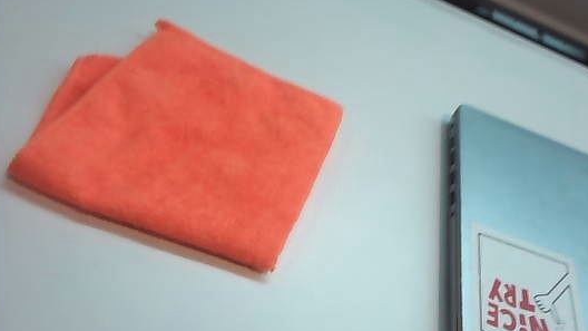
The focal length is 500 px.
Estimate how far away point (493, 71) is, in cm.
54.5
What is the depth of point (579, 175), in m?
0.456
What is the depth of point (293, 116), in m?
0.368
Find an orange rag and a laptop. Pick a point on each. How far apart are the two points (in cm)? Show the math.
Orange rag: at (173, 139), depth: about 32.1 cm
Laptop: at (571, 292), depth: about 36.8 cm
Offset in the image plane: about 29.2 cm
Depth offset = 36.8 - 32.1 = 4.7 cm
Distance = sqrt(offset in the image plane^2 + depth offset^2) = sqrt(29.2^2 + 4.7^2) = 29.6 cm
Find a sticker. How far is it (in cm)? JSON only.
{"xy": [529, 307], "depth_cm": 34.5}
